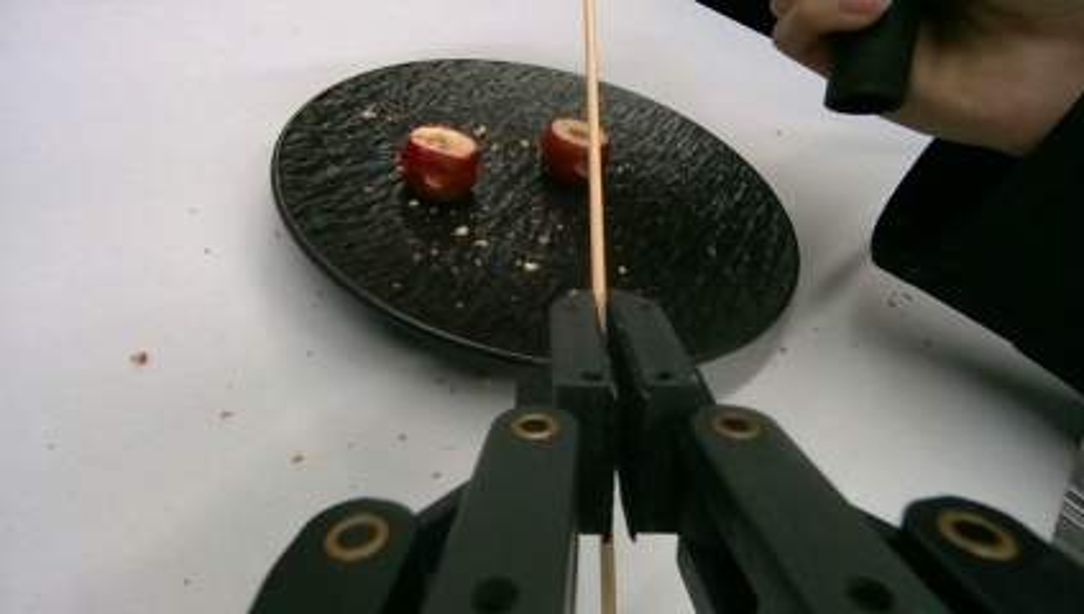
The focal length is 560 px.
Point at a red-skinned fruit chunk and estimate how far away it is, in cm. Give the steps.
Location: (438, 157)
Endpoints: (400, 163), (479, 163)
Size in the image = 479 - 400 = 79 px
True size: about 3.0 cm
Distance from the camera = focal length * true size / size in the image = 560 * 3.0 / 79 = 21.3 cm
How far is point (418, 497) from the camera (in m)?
0.143
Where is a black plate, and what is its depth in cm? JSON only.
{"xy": [701, 246], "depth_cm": 22.8}
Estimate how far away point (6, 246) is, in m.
0.174
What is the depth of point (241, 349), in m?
0.164
